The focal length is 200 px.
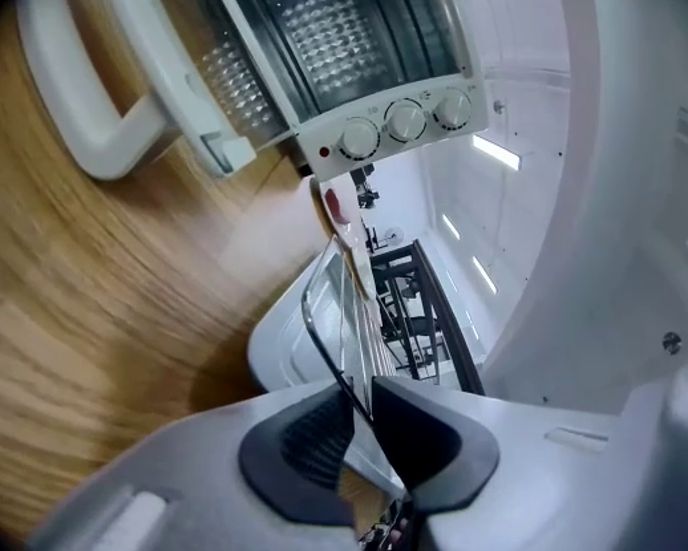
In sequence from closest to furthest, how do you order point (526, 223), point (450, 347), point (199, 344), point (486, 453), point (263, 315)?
point (486, 453) < point (199, 344) < point (263, 315) < point (450, 347) < point (526, 223)

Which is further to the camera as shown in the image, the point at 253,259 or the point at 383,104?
the point at 383,104

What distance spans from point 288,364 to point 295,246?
118 millimetres

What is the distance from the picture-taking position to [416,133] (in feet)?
0.699

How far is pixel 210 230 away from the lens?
10.6 centimetres

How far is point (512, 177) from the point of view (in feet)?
8.606

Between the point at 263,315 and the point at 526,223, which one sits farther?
the point at 526,223

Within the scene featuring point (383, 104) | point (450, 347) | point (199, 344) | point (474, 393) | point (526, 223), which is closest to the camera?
point (199, 344)

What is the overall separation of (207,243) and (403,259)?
1.261 meters

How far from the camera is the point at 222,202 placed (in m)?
0.121

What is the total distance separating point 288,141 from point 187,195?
0.237 meters

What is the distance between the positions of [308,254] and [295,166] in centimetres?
14.4

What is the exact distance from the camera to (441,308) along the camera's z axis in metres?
0.880

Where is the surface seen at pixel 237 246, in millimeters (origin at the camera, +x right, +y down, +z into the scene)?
(-70, -19, 124)

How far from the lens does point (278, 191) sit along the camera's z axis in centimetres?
20.2

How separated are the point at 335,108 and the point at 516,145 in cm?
395.2

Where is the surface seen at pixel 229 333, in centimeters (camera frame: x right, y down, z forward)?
(-6.1, 3.1, 9.8)

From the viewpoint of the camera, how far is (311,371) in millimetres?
156

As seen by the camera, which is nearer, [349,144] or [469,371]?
[349,144]

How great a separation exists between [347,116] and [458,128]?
14.7cm

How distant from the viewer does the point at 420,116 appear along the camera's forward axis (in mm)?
199

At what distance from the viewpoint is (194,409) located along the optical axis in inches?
2.52

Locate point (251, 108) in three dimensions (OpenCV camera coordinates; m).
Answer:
(-0.102, -0.179, 0.172)
